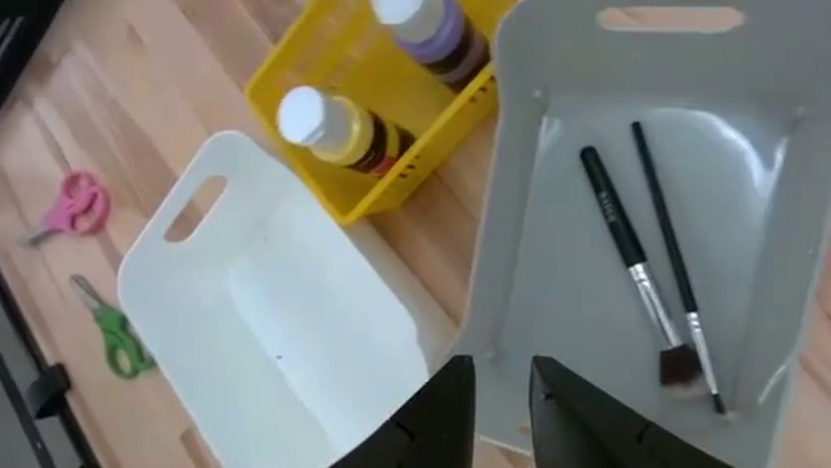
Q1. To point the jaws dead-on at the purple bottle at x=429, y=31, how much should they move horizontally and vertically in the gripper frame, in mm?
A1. Left: 22 mm, up: 83 mm.

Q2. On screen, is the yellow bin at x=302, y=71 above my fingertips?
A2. Yes.

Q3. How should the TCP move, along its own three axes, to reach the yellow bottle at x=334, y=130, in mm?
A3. Left: 67 mm, up: 40 mm, forward: 161 mm.

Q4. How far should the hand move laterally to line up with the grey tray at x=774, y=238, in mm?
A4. Right: 142 mm.

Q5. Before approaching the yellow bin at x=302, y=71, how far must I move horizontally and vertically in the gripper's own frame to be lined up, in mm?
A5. Left: 105 mm, up: 70 mm.

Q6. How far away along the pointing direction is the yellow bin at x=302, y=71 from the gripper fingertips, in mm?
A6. 250 mm.

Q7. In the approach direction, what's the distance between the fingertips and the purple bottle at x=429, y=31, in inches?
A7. 6.4 in.

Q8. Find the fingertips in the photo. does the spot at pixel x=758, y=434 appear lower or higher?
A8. Lower.

